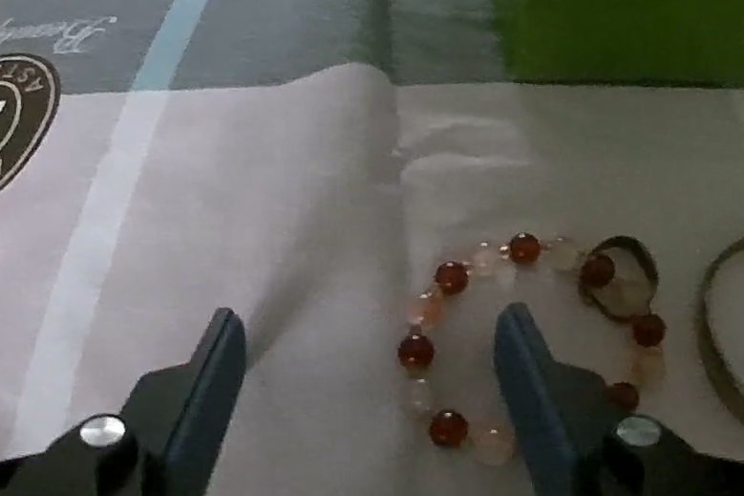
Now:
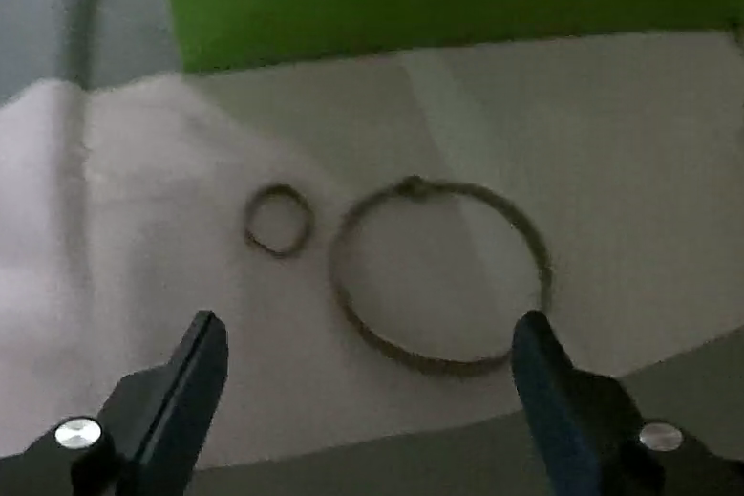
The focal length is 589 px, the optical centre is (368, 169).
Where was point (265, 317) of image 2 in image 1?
[624, 372]
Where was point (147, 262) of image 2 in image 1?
[487, 295]
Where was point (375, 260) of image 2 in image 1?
[730, 316]
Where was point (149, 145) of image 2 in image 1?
[478, 156]
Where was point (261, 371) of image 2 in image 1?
hidden
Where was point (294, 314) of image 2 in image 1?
[654, 371]
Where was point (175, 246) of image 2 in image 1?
[520, 279]
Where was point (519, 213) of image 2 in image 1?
out of view
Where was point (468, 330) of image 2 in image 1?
out of view
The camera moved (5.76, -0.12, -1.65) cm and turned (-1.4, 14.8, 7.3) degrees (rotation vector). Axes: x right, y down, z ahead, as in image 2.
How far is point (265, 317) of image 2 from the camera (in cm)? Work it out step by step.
Same point in image 1: (624, 372)
Lens distortion: too large to triangulate
Estimated depth ≈ 14.8 cm
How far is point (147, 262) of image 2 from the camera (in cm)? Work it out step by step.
Same point in image 1: (487, 295)
Lens distortion: too large to triangulate
Estimated depth ≈ 15.5 cm
